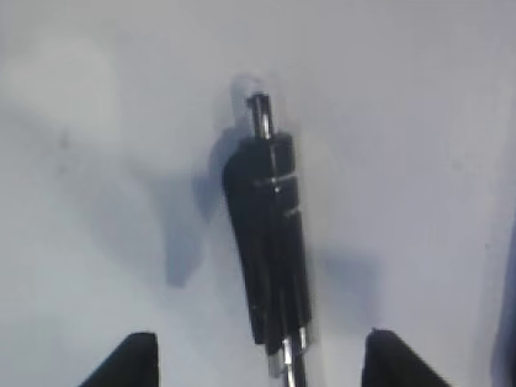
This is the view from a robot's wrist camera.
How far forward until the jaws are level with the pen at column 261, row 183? 18mm
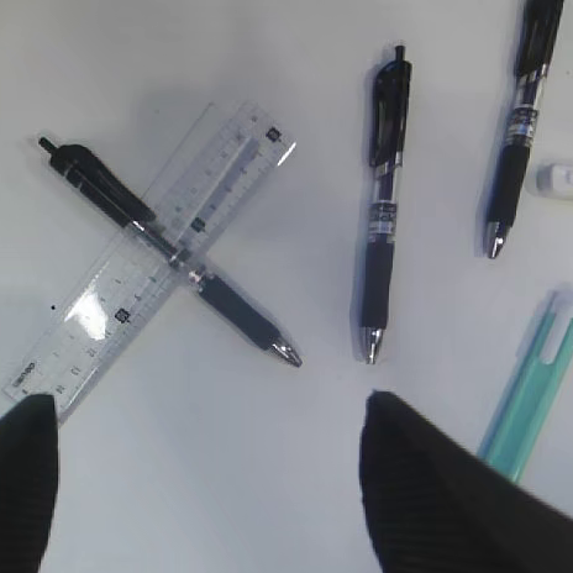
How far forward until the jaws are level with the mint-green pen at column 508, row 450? 125mm
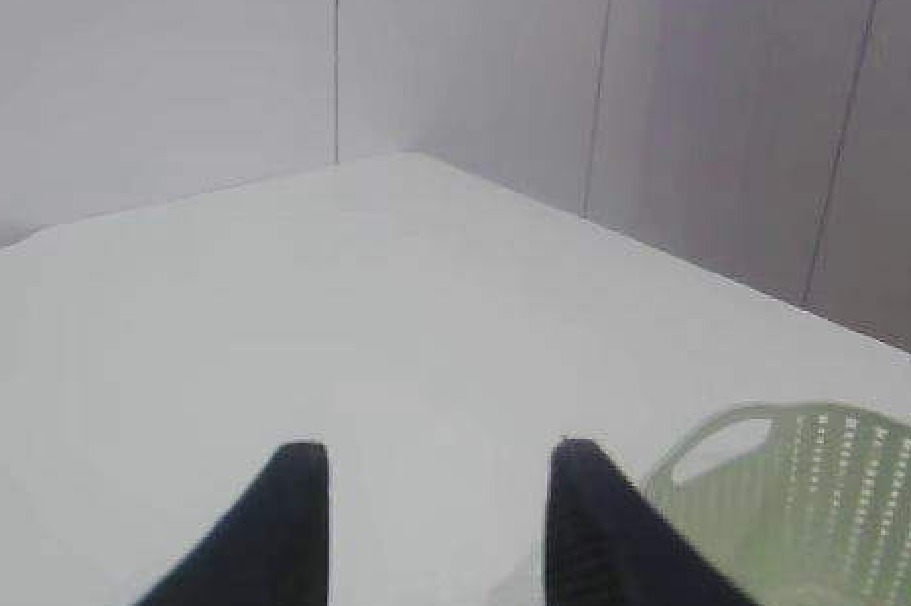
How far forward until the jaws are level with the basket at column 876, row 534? 266mm
